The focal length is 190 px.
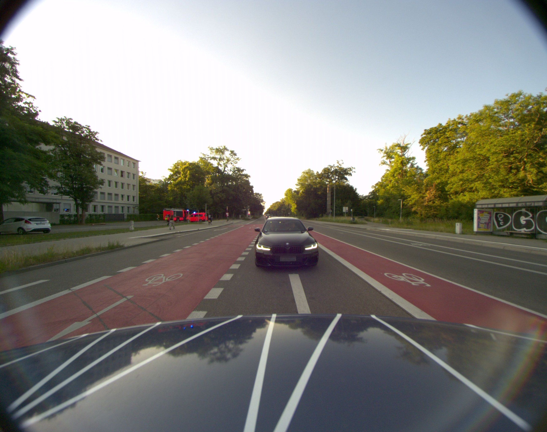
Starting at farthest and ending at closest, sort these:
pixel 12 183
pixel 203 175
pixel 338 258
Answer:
pixel 203 175 > pixel 12 183 > pixel 338 258

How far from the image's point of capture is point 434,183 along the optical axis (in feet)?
95.2

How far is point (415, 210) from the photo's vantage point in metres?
32.4

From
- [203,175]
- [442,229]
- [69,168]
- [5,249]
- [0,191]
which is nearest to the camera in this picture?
[5,249]

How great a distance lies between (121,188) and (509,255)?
67.7 m

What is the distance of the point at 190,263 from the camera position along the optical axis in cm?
687

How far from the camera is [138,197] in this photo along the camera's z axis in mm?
56952

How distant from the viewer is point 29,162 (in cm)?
1403

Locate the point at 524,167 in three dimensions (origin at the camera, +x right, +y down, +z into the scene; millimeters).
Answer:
(28540, -5786, 21966)

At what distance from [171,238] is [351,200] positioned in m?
57.8

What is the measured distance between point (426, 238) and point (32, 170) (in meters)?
29.8

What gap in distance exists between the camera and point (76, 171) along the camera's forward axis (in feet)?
100

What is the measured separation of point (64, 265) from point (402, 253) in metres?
13.4

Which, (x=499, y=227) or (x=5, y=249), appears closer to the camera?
(x=5, y=249)

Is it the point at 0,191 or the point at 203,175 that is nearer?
the point at 0,191

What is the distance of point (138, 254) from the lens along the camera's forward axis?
28.7 ft

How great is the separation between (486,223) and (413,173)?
119ft

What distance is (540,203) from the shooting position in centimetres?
1214

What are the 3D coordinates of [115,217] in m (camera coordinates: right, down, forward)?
(-33.43, -0.07, 40.29)

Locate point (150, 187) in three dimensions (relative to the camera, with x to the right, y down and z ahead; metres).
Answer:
(-44.34, -10.91, 68.71)

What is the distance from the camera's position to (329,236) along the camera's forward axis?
1487 centimetres

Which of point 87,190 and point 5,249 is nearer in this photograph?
point 5,249

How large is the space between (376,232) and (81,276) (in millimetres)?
20917
